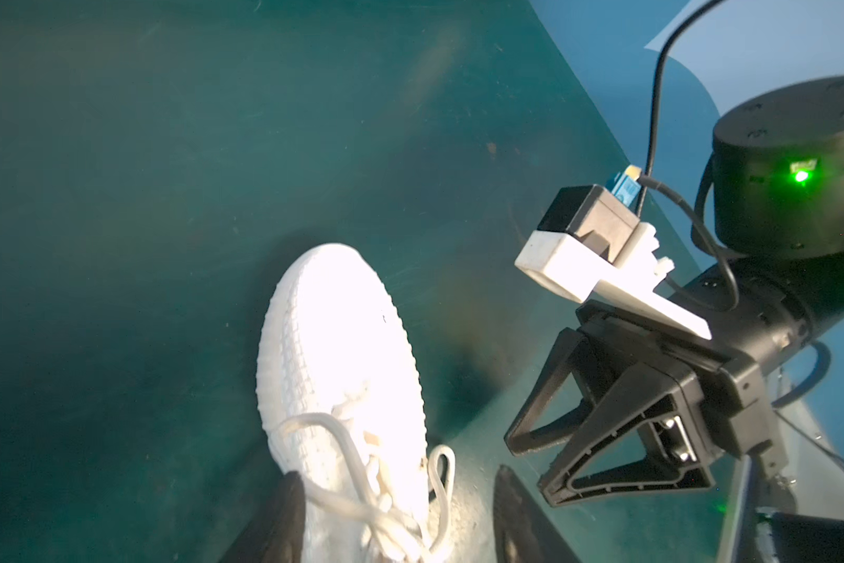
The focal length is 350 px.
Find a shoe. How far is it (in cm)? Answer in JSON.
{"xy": [339, 389], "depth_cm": 17.0}
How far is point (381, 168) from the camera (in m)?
0.284
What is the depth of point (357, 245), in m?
0.250
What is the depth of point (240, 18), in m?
0.264
